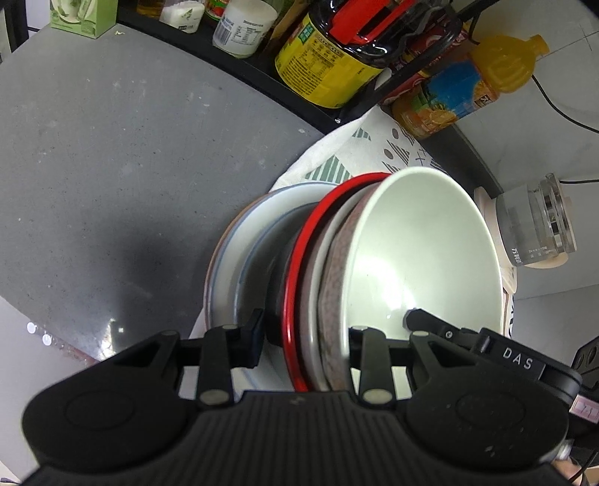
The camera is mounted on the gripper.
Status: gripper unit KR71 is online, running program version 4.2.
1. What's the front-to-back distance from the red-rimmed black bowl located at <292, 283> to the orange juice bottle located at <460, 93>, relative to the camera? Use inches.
6.7in
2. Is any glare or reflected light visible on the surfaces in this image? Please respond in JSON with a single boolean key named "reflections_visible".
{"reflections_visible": true}
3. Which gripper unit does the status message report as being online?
The status message reports that gripper unit KR71 is online.
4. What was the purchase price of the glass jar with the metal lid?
The photo cannot show that.
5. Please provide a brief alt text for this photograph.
A robotic gripper is positioned over nested bowls and plates on a grey surface, with bottles and containers nearby.
